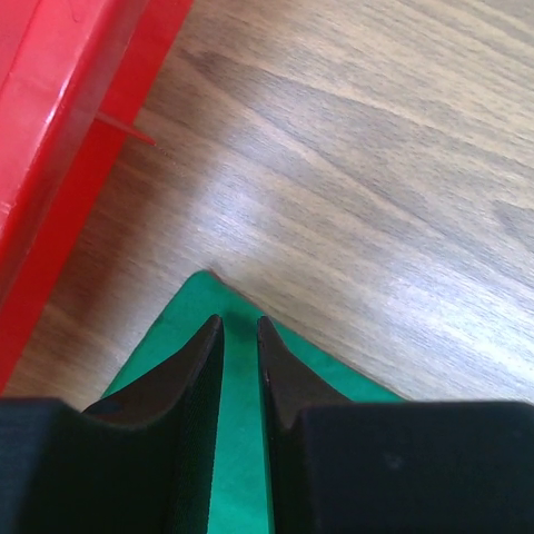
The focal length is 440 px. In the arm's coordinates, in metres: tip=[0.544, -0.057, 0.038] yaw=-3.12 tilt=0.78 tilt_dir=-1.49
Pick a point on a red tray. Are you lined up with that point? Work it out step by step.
Red tray: pixel (22, 94)
Where the gripper would land if it went straight down: (241, 319)
Gap right in the image: about -0.034 m
Gap up in the image: about 0.059 m
Image right, in the arm's axes = (cos(yaw), sin(yaw)) = (cos(-3.12), sin(-3.12)) = (-1.000, -0.022)
Image up, in the arm's axes = (-sin(yaw), cos(yaw)) = (0.022, -1.000)
Move = gap right * image right + gap up * image up = -0.034 * (-1.000, -0.022) + 0.059 * (0.022, -1.000) = (0.035, -0.058) m
Target = tip + move = (0.544, -0.057) + (0.035, -0.058) = (0.579, -0.115) m
Length of the move = sqrt(0.035^2 + (-0.058)^2) = 0.068 m
Lined up (within 0.02 m)? 0.068 >= 0.02, so no
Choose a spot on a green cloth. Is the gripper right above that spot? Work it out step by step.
Green cloth: pixel (237, 511)
Where the gripper would land if it went straight down: (241, 319)
Gap right in the image: about -0.003 m
Gap up in the image: about -0.081 m
Image right, in the arm's axes = (cos(yaw), sin(yaw)) = (cos(-3.12), sin(-3.12)) = (-1.000, -0.022)
Image up, in the arm's axes = (-sin(yaw), cos(yaw)) = (0.022, -1.000)
Move = gap right * image right + gap up * image up = -0.003 * (-1.000, -0.022) + (-0.081) * (0.022, -1.000) = (0.001, 0.081) m
Target = tip + move = (0.544, -0.057) + (0.001, 0.081) = (0.545, 0.024) m
Length of the move = sqrt(0.001^2 + 0.081^2) = 0.081 m
Lined up (within 0.02 m)? 0.081 >= 0.02, so no
